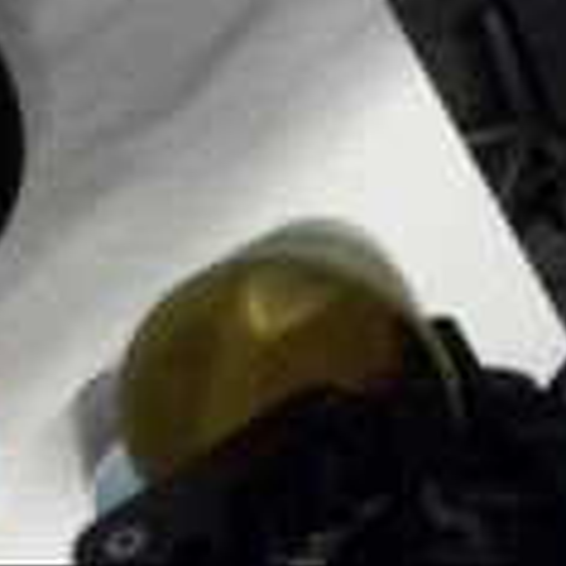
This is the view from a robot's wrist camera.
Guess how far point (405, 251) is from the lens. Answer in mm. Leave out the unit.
483
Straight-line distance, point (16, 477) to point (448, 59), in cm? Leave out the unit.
131.4
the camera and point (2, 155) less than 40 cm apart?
Yep.
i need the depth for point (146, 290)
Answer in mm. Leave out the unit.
380
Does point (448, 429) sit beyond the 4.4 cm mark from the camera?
Yep.
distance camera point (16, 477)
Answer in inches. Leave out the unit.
15.0
